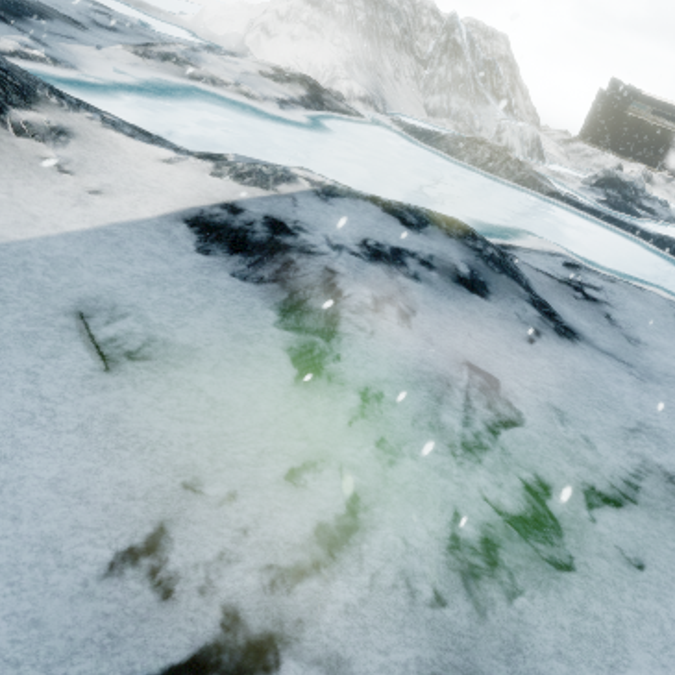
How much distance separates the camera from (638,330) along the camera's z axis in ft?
28.7

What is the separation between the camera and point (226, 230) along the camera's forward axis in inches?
252

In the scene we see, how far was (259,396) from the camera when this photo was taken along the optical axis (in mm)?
4498

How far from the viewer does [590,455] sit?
4.95m

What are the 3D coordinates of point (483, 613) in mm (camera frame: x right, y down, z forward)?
(823, 1473, 3400)

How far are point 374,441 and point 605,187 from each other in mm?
23360

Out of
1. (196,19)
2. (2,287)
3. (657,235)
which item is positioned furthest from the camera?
(196,19)

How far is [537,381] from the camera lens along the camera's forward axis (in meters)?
5.83

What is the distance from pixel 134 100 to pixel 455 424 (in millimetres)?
11540

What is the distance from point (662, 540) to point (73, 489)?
13.1ft

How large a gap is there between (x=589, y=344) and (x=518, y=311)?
45.3 inches

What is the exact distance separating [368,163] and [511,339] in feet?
32.4

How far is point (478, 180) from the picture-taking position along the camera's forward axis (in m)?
17.9

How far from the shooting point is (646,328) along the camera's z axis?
8.88 metres

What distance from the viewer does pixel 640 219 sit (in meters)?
20.5

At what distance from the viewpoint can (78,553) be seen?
325 cm

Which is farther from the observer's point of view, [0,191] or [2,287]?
[0,191]

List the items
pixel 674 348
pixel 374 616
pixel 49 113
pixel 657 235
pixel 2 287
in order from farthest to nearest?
pixel 657 235
pixel 674 348
pixel 49 113
pixel 2 287
pixel 374 616

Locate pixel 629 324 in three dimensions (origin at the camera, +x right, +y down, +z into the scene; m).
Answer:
(4.64, -0.20, 8.86)

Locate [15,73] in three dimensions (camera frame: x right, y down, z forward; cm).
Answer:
(-378, -320, 730)

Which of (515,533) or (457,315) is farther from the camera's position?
(457,315)

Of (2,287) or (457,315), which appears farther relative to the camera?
(457,315)

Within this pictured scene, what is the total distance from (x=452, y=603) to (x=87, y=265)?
396 centimetres
